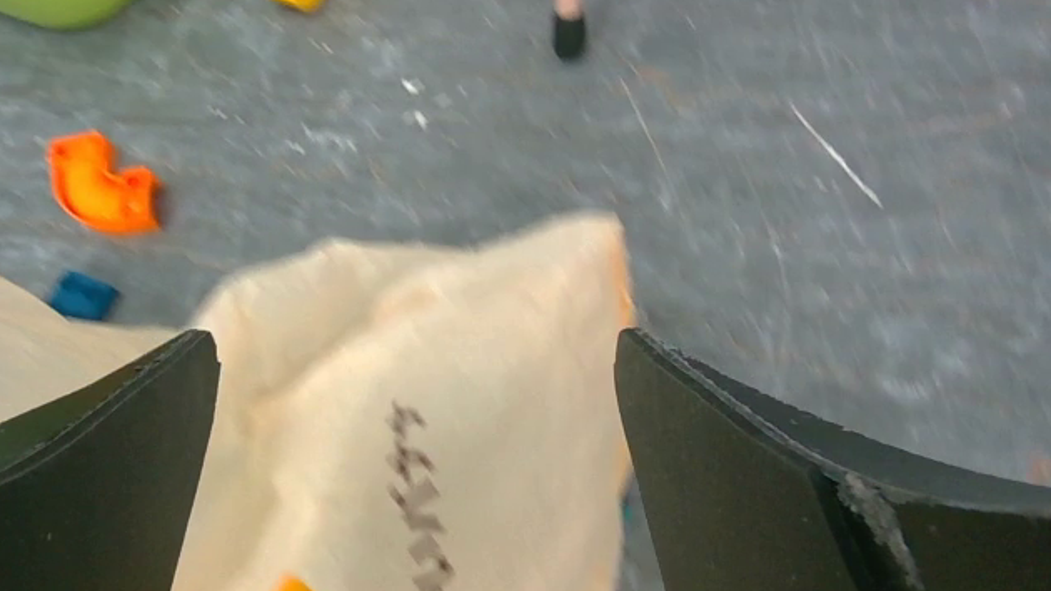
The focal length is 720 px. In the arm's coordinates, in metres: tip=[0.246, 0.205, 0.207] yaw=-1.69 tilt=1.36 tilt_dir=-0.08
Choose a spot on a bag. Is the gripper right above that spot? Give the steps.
Bag: at (402, 535)
Going straight down, the gripper lands at: (439, 394)
Error right in the picture ≈ -0.008 m
Error up in the picture ≈ -0.034 m
Picture right, in the arm's axes = (cos(yaw), sin(yaw)) = (cos(-1.69), sin(-1.69)) = (-0.119, -0.993)
Picture up, in the arm's axes = (-sin(yaw), cos(yaw)) = (0.993, -0.119)
Move = error right * picture right + error up * picture up = -0.008 * (-0.119, -0.993) + (-0.034) * (0.993, -0.119) = (-0.033, 0.012) m
Target = tip + move = (0.246, 0.205) + (-0.033, 0.012) = (0.213, 0.217) m
Length of the move = sqrt((-0.033)^2 + 0.012^2) = 0.035 m
Lined up (within 0.02 m)? 0.035 >= 0.02, so no
